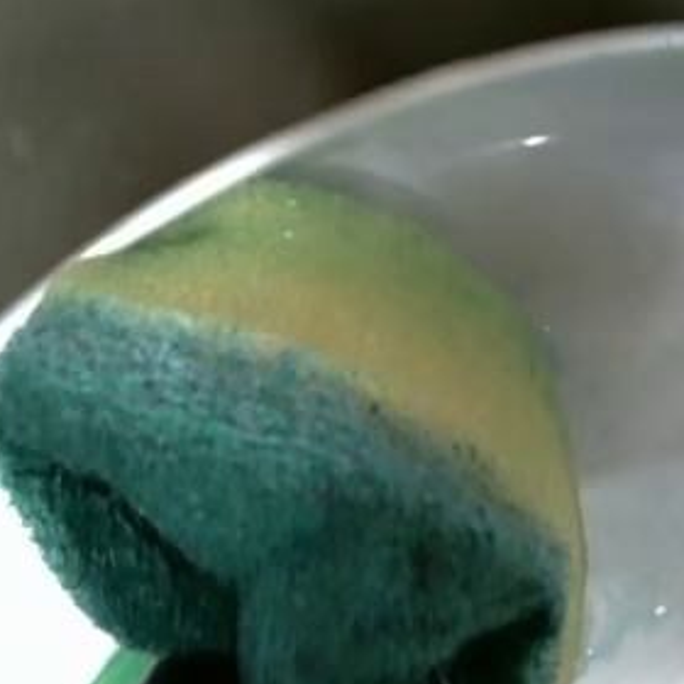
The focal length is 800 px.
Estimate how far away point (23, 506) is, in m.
0.08
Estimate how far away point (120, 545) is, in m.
0.08
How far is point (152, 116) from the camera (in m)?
0.08
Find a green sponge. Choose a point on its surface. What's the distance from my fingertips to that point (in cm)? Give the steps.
Where the fingertips would meet: at (290, 585), depth ≈ 9.5 cm
Green sponge: at (272, 416), depth ≈ 6.7 cm
Forward = object depth − fingertip depth = 6.7 − 9.5 = -2.8 cm
Right of the fingertips ≈ -0.1 cm
Down from the fingertips ≈ -2.4 cm
Straight-line distance = √(forward² + right² + down²) = √((-2.8)² + (-0.1)² + (-2.4)²) = 3.7 cm
